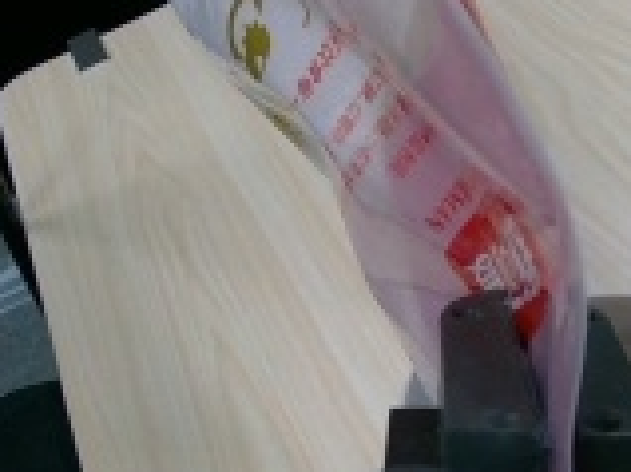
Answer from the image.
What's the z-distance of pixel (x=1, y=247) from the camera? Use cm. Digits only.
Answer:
153.3
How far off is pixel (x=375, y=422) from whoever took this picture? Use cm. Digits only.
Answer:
31.2
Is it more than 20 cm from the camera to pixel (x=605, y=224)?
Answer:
Yes.
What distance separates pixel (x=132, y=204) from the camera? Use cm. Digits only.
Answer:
45.9
